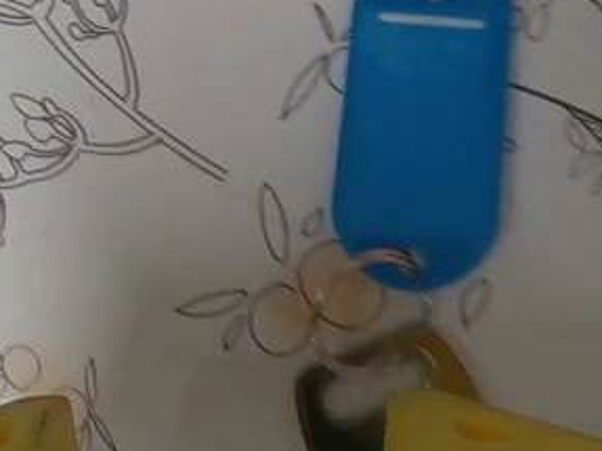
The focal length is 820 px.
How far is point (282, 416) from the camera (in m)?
0.114
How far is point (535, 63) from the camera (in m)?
0.115
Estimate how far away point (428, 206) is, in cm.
11.1
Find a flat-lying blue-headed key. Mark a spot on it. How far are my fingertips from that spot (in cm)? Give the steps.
Where the fingertips would meet: pixel (230, 431), depth ≈ 9.3 cm
Flat-lying blue-headed key: pixel (424, 110), depth ≈ 11.3 cm
Ahead = object depth - fingertip depth = 11.3 - 9.3 = 2.0 cm
Right of the fingertips ≈ 2.7 cm
Down from the fingertips ≈ -3.7 cm
Distance = √(ahead² + right² + down²) = √(2.0² + 2.7² + (-3.7)²) = 5.0 cm
